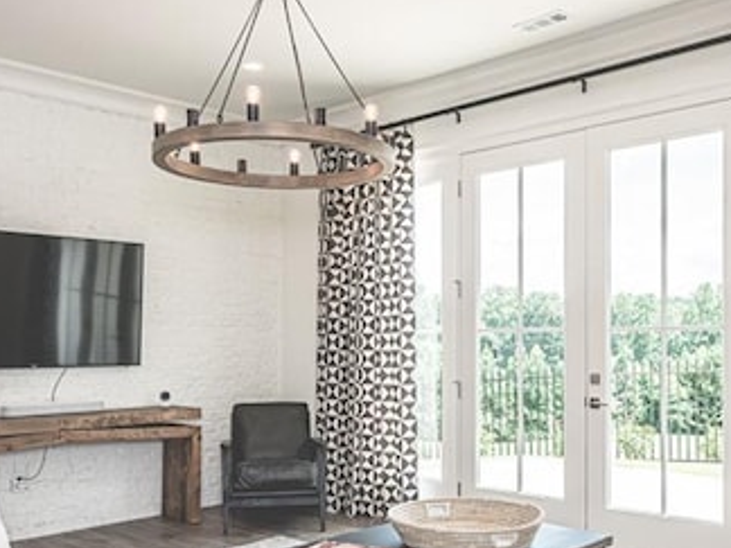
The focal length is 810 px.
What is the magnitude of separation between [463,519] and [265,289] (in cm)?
354

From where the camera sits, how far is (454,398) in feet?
16.8

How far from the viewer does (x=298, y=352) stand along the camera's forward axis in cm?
615

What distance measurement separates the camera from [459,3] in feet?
13.2

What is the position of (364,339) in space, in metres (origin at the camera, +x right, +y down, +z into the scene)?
(0.00, 0.45, 5.47)

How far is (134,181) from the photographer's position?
5.59 meters

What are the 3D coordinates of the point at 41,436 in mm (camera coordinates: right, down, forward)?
(-1806, 912, 4543)

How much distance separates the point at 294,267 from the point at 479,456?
2136mm

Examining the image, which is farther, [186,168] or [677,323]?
[677,323]

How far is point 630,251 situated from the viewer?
432 centimetres

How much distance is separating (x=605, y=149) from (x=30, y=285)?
11.1ft

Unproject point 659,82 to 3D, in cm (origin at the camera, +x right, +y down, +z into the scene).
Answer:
(153, -99, 424)

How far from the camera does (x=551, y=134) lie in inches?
185

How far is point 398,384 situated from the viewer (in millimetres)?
5247

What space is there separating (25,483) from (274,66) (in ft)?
9.62

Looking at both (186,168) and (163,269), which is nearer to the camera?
(186,168)

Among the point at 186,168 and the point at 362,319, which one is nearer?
the point at 186,168

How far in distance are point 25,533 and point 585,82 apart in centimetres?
421

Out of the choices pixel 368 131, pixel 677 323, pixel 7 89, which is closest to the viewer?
pixel 368 131

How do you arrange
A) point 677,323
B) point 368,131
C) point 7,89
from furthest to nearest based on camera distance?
point 7,89 → point 677,323 → point 368,131

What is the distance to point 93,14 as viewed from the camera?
4178mm

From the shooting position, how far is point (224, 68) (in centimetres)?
498

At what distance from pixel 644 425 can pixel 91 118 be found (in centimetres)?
390
